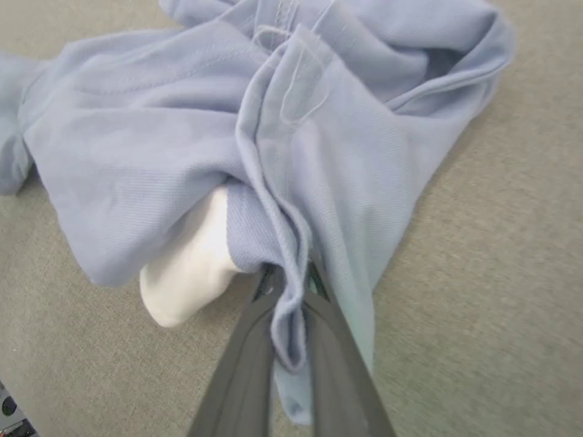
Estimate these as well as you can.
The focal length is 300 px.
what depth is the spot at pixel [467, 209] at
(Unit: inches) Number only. 6.0
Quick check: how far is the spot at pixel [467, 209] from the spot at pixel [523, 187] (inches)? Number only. 1.3
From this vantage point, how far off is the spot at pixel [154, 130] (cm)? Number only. 11.2
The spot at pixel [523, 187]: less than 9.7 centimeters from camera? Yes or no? no
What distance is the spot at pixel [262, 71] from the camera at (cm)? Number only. 11.2
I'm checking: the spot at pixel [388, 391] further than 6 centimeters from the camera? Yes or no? yes
